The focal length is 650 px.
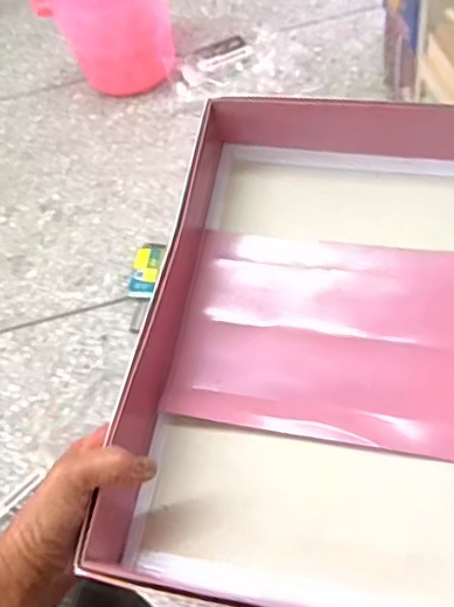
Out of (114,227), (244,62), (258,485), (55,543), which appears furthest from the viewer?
(244,62)

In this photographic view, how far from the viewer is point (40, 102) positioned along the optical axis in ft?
5.793

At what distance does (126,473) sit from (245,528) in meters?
0.094

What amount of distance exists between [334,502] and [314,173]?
27.2 cm

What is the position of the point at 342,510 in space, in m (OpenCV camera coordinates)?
(0.078, 0.140, 0.438)

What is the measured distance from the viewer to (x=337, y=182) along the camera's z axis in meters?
0.555

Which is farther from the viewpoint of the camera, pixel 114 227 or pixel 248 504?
pixel 114 227

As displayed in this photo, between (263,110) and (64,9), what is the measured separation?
1156 millimetres

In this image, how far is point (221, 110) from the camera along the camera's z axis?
1.740ft

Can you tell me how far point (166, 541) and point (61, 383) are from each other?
2.725ft

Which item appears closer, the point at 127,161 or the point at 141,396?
the point at 141,396

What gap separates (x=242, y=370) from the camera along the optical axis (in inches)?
19.86

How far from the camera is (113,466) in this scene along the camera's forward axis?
16.30 inches

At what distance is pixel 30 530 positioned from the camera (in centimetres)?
40.4

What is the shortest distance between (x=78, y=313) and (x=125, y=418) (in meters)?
0.916

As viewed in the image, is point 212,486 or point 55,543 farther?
point 212,486

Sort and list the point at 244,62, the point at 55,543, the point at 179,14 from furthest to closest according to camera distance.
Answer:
the point at 179,14 → the point at 244,62 → the point at 55,543

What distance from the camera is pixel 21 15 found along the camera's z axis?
203.0cm

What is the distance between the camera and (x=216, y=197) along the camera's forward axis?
563 mm

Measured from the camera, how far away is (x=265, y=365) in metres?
0.505

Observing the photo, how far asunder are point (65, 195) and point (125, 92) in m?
0.343

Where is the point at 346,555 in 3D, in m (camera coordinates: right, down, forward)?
(0.079, 0.165, 0.426)

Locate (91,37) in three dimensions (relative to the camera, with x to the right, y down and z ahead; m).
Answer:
(-0.314, -0.620, 1.535)
